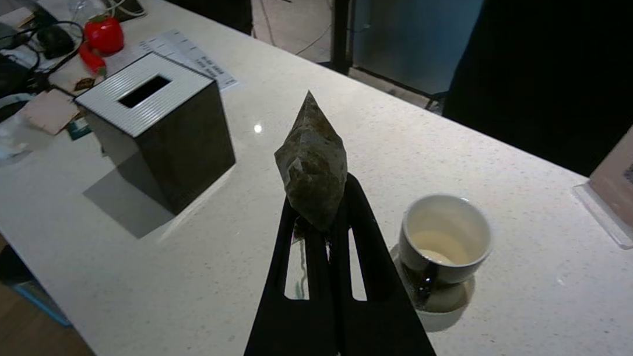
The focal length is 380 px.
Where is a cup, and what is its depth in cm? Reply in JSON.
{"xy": [445, 229], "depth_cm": 41.9}
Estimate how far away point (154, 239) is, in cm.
51.7
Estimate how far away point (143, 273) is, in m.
0.48
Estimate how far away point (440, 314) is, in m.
0.42
